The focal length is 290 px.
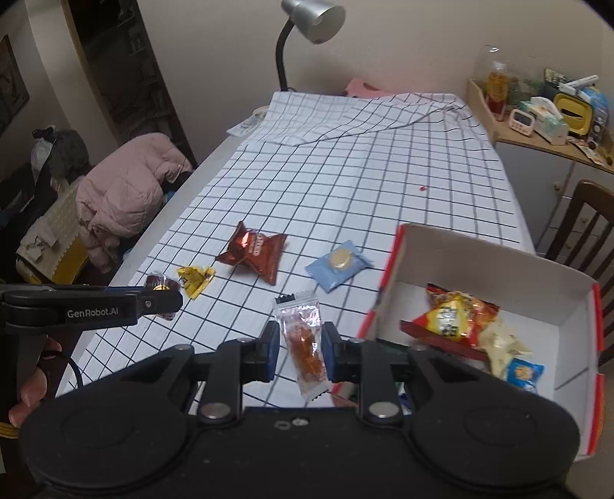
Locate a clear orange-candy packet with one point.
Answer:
[302,341]

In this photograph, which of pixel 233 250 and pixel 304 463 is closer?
pixel 304 463

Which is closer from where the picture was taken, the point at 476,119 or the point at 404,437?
the point at 404,437

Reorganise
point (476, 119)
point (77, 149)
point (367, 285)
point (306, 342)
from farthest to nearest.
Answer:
point (77, 149) > point (476, 119) > point (367, 285) > point (306, 342)

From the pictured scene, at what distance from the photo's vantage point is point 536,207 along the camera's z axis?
26.53 inches

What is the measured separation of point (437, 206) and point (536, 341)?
0.30 meters

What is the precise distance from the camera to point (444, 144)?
61.8cm

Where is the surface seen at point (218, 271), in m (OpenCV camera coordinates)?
(-0.142, 0.017, 0.471)

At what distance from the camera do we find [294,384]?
329 millimetres

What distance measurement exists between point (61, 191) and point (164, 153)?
3.743 feet

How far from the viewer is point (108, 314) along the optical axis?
128 mm

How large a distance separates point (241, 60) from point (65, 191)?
1.52 meters

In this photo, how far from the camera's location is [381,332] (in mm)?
351

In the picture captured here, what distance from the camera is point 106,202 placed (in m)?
0.93

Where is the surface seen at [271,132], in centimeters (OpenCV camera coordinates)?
(-9.0, -38.3, 78.3)

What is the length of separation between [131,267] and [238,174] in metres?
0.34

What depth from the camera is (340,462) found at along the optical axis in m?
0.04

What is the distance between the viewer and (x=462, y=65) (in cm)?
69.5
